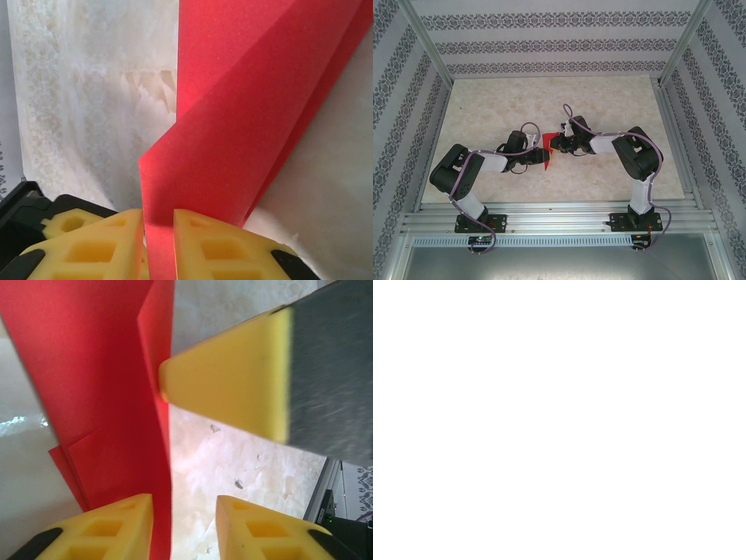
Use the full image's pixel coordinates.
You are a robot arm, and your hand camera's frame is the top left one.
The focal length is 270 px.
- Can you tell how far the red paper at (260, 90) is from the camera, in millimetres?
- Close to 83 mm.
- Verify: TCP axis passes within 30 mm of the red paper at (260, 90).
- No.
